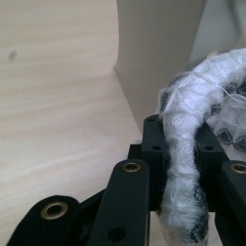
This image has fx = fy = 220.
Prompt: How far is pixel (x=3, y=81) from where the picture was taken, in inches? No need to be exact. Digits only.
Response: 10

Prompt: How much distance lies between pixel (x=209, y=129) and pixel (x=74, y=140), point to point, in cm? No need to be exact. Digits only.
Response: 15

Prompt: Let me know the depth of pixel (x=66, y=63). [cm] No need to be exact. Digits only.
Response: 27

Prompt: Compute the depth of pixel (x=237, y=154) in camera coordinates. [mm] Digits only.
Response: 120

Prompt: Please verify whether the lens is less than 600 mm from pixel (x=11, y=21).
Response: Yes

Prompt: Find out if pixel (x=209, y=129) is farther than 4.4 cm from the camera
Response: Yes

